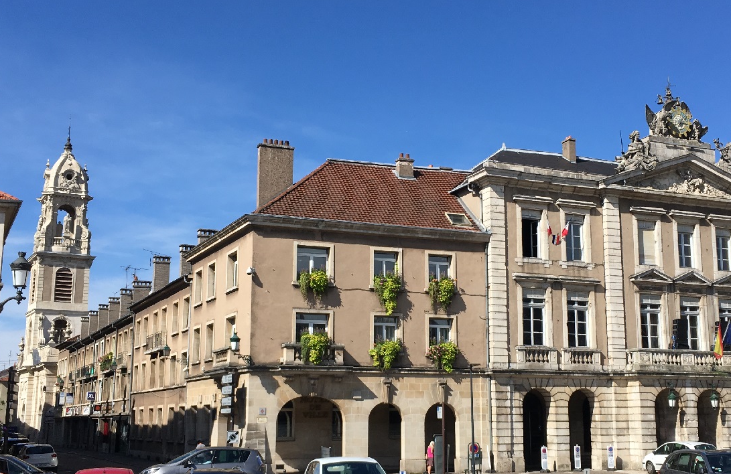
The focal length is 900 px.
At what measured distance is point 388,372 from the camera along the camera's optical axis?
117ft

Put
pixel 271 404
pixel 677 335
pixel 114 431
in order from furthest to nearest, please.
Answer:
pixel 114 431
pixel 677 335
pixel 271 404

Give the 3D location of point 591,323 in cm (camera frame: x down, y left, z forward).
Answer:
(385, -1003, 3951)

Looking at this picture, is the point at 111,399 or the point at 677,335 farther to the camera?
the point at 111,399

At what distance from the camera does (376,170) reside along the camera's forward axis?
137ft

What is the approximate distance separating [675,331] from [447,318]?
1122 centimetres

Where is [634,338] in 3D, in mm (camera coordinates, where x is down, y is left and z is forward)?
(4579, -12133, 40014)

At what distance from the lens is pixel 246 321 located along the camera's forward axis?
34776 millimetres

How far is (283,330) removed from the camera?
34.9 metres

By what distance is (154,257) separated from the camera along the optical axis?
5266 cm

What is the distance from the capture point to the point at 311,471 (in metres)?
19.9

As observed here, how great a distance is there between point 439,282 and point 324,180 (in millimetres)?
6745

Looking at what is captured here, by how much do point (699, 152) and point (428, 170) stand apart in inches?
528

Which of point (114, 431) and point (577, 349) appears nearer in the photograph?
point (577, 349)

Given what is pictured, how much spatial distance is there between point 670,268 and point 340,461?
26610mm

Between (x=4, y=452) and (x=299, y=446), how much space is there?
12.0m

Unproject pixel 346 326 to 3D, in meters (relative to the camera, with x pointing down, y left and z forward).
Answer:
(3.55, 0.74, 35.76)

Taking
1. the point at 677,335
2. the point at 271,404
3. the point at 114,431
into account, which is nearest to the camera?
the point at 271,404

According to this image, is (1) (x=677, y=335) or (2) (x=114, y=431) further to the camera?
(2) (x=114, y=431)

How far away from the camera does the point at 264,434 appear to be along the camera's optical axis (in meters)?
33.7

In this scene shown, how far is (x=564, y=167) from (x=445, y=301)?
10365 millimetres

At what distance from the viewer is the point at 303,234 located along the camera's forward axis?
36083 mm

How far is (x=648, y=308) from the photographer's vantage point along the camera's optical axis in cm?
4082
